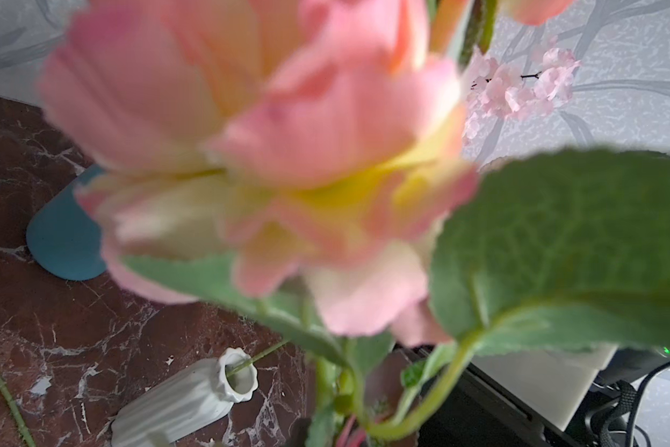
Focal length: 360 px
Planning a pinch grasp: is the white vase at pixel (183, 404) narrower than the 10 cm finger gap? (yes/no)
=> yes
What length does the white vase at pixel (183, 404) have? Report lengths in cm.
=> roughly 18.5 cm
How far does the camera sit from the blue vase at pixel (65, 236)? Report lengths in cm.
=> roughly 41.2 cm
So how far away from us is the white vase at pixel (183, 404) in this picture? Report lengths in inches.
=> roughly 14.4 in
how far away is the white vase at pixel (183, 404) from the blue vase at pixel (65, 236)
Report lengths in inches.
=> roughly 8.9 in
